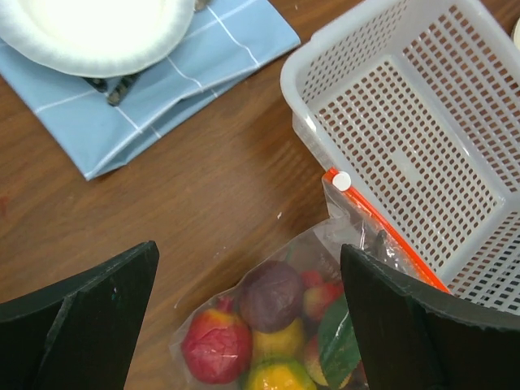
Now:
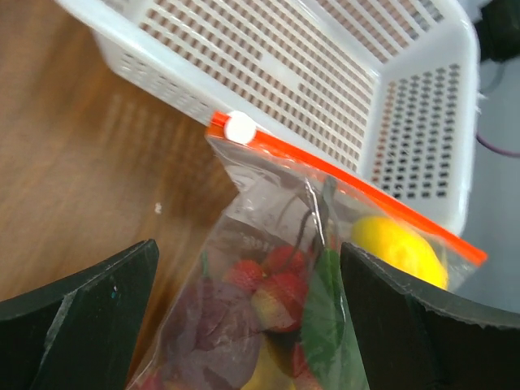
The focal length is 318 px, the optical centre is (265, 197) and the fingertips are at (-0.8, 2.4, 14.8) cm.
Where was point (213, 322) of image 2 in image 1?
[277, 280]
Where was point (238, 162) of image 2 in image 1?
[335, 202]
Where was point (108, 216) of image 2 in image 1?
[251, 205]
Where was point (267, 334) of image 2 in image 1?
[304, 319]
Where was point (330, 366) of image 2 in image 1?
[330, 342]
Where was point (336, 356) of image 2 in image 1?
[335, 336]
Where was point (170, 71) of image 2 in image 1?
[317, 140]
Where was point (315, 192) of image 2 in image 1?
[366, 231]
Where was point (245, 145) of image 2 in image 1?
[341, 192]
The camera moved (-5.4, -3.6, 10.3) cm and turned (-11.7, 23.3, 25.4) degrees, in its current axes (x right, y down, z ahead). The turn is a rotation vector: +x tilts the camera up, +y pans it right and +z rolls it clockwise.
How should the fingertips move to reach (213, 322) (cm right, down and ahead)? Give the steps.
In image 1: (277, 280)
Lens distortion: small
Without the rotation = (277, 280) rotated by (11.7, -23.3, -25.4) degrees = (170, 233)
Disparity in y = 233 - 322 = -89 px
Pixels from centre = 233 - 197 = 36 px
Depth = (focal length · move down - pixels from centre · move ahead) / disparity = (318 · (-3.6) - 36 · 10.3) / (-89) = (-1144.8 - 370.8) / (-89) = -1515.6 / (-89) = 17.0 cm
Right of the camera = (x - centre x) · depth / focal length = (213 - 265) · 17.0 / 318 = -2.8 cm
Down from the camera = (y - centre y) · depth / focal length = (322 - 197) · 17.0 / 318 = 6.7 cm
From the fingertips = (right, down, depth) - fingertips = (-2.8, 6.7, 17.0) - (-0.8, 2.4, 14.8) = (-2.0, 4.3, 2.2) cm
Would closing now pinch that exact spot? no
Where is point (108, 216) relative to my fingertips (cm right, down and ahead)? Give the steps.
In image 1: (251, 205)
Lens distortion: small
Without the rotation = (251, 205) rotated by (11.7, -23.3, -25.4) degrees = (104, 175)
Disparity in y = 175 - 216 = -41 px
Pixels from centre = 175 - 197 = -22 px
Depth = (focal length · move down - pixels from centre · move ahead) / disparity = (318 · (-3.6) - (-22) · 10.3) / (-41) = (-1144.8 - (-226.6)) / (-41) = -918.2 / (-41) = 22.4 cm
Right of the camera = (x - centre x) · depth / focal length = (108 - 265) · 22.4 / 318 = -11.1 cm
Down from the camera = (y - centre y) · depth / focal length = (216 - 197) · 22.4 / 318 = 1.3 cm
From the fingertips = (right, down, depth) - fingertips = (-11.1, 1.3, 22.4) - (-0.8, 2.4, 14.8) = (-10.3, -1.1, 7.6) cm
Would closing now pinch that exact spot? no
